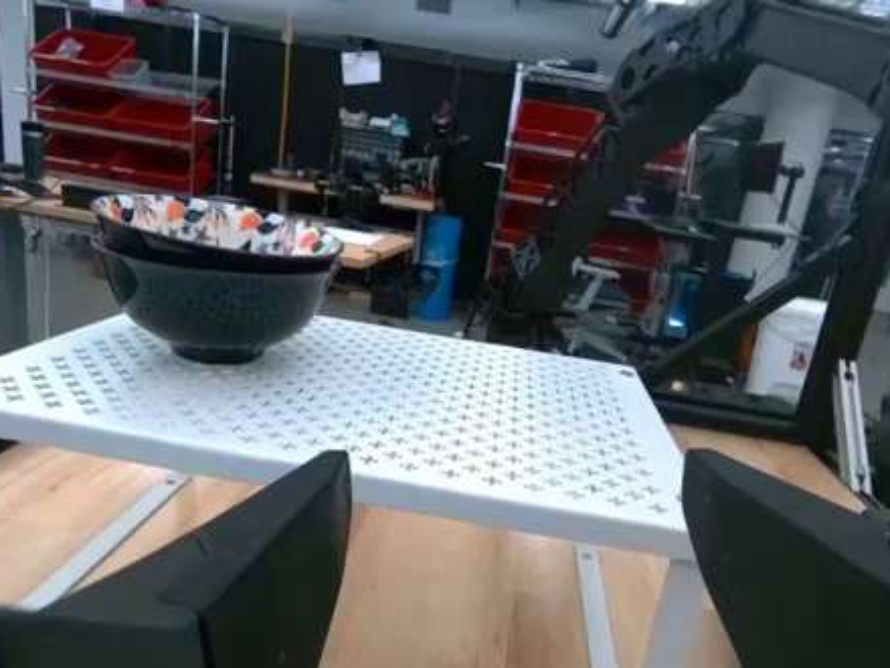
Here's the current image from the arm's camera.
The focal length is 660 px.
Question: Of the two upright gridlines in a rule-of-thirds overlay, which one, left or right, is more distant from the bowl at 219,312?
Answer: Right

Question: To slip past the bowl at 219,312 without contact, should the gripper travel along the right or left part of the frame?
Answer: Right

